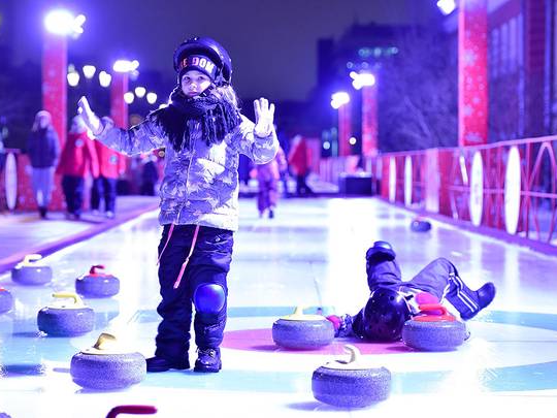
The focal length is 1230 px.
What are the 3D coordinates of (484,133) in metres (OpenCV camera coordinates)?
(4.07, -1.49, 24.52)

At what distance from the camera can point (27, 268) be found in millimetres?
11041

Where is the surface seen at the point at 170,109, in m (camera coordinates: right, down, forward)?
(-0.58, -0.54, 6.66)

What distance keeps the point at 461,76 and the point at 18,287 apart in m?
15.5

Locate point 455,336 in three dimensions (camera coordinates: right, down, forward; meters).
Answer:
(1.02, 0.74, 7.16)

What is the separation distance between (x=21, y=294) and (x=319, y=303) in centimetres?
261

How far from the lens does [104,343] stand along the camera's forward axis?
5883 mm

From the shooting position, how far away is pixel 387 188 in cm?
3766

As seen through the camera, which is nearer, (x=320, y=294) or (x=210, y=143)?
(x=210, y=143)

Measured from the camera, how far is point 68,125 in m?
59.4

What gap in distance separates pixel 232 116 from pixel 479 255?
9.13m

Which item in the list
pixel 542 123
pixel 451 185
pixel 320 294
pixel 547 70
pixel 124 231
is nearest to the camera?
pixel 320 294

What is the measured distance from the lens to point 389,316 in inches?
291

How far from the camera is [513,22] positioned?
4699cm

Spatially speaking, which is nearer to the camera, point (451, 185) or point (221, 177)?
point (221, 177)

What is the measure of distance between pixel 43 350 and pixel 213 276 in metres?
1.40

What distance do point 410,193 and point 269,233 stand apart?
12228mm

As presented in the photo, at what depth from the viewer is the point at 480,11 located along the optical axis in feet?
81.0

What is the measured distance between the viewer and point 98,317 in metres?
8.86

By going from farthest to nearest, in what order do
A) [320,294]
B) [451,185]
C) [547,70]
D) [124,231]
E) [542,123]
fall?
[547,70] → [542,123] → [451,185] → [124,231] → [320,294]

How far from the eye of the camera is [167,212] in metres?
6.54

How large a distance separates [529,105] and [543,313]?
24338mm

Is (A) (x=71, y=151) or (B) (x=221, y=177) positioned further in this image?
(A) (x=71, y=151)
